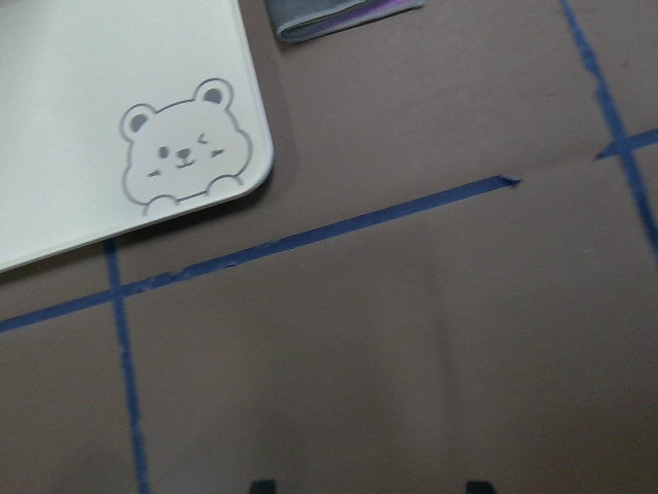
Compute the depth of the surface at [499, 236] in camera coordinates. (Unit: centimetres)
34.1 centimeters
How far back from the lens is the surface at [484, 193], in centimetres?
34.8 centimeters
What's the camera depth reading for the surface at [564, 166], in centimetres?
34.1 centimeters
Need the farther of the surface at [278, 232] and the surface at [568, 382] from the camera.
the surface at [278, 232]
